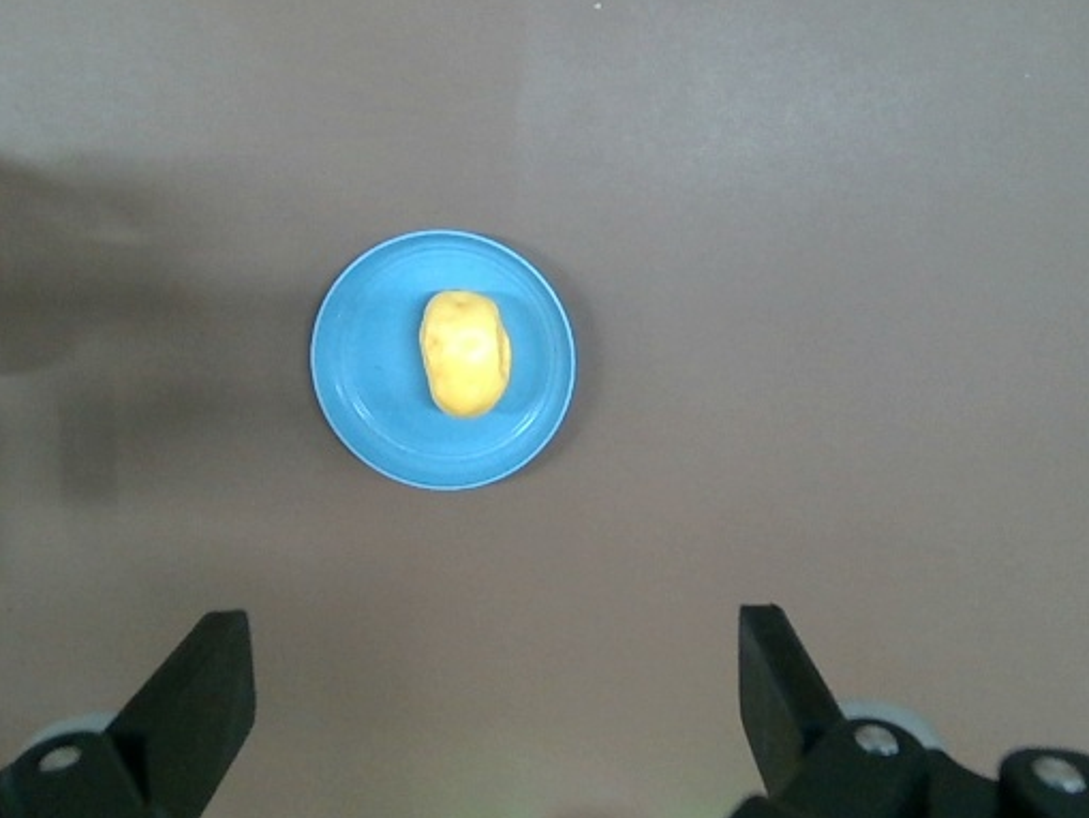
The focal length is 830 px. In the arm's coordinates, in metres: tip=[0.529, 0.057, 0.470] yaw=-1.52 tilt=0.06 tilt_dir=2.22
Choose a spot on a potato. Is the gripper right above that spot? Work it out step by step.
Potato: pixel (467, 350)
Going straight down, the gripper lands at: (562, 307)
Error right in the image ≈ -0.066 m
Error up in the image ≈ -0.026 m
Image right, in the arm's axes = (cos(yaw), sin(yaw)) = (cos(-1.52), sin(-1.52)) = (0.051, -0.999)
Image up, in the arm's axes = (-sin(yaw), cos(yaw)) = (0.999, 0.051)
Move = error right × image right + error up × image up = -0.066 × (0.051, -0.999) + (-0.026) × (0.999, 0.051) = (-0.029, 0.065) m
Target = tip + move = (0.529, 0.057) + (-0.029, 0.065) = (0.500, 0.122) m
Distance to move = √((-0.029)² + 0.065²) = 0.071 m
Lined up (within 0.02 m)? 0.071 ≥ 0.02, so no
